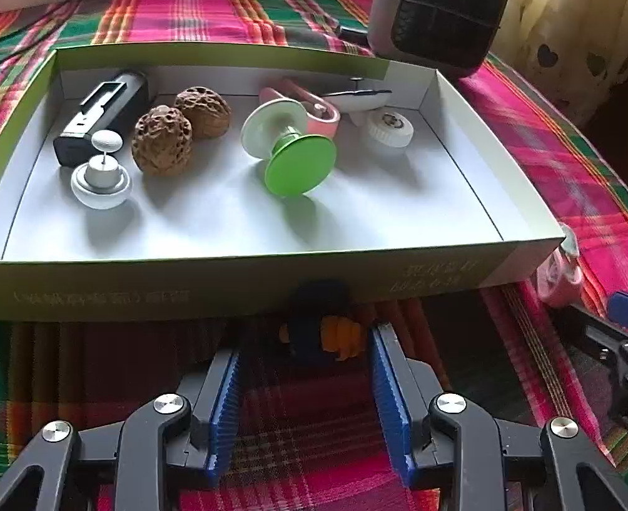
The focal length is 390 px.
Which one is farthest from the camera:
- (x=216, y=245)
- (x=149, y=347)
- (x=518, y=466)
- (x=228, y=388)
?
(x=216, y=245)

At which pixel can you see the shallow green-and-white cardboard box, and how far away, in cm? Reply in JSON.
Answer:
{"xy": [465, 273], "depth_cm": 14.9}

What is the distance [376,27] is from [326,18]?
0.328 ft

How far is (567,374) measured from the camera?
5.94 inches

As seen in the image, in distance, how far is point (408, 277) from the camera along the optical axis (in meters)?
0.14

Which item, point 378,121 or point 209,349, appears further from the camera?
point 378,121

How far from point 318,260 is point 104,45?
0.551 ft

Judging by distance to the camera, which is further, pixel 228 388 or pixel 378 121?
pixel 378 121

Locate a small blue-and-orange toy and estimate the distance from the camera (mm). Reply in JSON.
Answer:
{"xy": [328, 326], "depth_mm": 126}

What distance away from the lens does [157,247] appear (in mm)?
141

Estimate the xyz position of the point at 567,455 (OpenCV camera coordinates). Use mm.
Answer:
(52, 42, 59)

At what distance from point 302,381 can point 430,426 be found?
0.06 meters

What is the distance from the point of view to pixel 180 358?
119mm

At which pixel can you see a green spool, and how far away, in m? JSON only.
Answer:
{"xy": [290, 154], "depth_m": 0.150}

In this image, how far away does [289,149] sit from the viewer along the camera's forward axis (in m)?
0.15

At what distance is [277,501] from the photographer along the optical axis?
9.9 centimetres

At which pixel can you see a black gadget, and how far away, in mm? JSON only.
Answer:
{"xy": [102, 113], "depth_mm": 149}

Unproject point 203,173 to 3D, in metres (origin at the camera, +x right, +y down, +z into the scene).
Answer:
(-0.051, -0.037, 0.169)

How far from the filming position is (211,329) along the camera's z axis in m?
0.13

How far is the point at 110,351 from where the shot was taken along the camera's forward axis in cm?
11.4

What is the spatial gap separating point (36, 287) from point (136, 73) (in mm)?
133
